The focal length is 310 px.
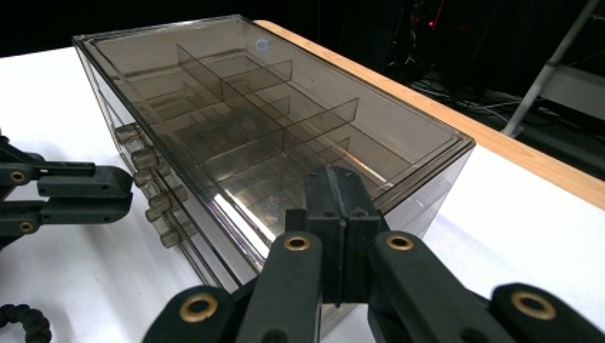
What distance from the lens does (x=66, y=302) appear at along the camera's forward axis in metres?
0.184

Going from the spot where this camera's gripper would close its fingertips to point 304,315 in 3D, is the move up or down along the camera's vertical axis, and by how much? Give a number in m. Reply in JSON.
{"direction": "down", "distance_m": 0.017}

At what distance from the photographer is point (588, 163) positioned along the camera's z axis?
57.12 inches

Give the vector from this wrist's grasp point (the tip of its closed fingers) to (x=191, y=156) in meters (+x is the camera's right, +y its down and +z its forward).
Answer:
(-0.055, -0.013, 0.018)

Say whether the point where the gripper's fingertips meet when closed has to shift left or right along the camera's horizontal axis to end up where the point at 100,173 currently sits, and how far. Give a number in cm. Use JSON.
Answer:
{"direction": "left", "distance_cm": 11.4}

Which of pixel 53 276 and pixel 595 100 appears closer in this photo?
pixel 53 276

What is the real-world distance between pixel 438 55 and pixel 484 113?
0.453 m

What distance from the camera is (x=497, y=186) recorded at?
291 millimetres

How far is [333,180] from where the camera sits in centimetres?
9.7

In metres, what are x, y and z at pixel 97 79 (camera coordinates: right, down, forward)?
(-0.138, -0.062, 0.208)

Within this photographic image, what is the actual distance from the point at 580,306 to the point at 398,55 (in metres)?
1.854

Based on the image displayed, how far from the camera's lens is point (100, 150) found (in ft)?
0.933

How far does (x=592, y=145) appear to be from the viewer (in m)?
1.572

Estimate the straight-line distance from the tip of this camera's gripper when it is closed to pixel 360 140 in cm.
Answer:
11.4

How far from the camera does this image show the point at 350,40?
1.589 metres

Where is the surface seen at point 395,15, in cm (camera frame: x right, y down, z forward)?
(43.2, -71.8, 141.9)

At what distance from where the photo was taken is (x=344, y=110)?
8.32 inches

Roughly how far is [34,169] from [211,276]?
0.102 m

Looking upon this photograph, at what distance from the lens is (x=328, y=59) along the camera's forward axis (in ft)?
1.692

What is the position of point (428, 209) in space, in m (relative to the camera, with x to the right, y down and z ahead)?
(0.071, 0.021, 0.172)

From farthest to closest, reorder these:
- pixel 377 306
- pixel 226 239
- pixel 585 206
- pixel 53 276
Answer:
1. pixel 585 206
2. pixel 53 276
3. pixel 226 239
4. pixel 377 306

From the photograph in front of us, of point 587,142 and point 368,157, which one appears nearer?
point 368,157

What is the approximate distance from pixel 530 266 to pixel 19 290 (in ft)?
1.126

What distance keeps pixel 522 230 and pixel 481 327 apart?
258 mm

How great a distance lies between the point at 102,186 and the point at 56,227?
0.106 meters

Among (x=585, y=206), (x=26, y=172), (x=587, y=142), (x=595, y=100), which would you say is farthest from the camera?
(x=587, y=142)

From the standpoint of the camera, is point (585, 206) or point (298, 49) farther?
point (585, 206)
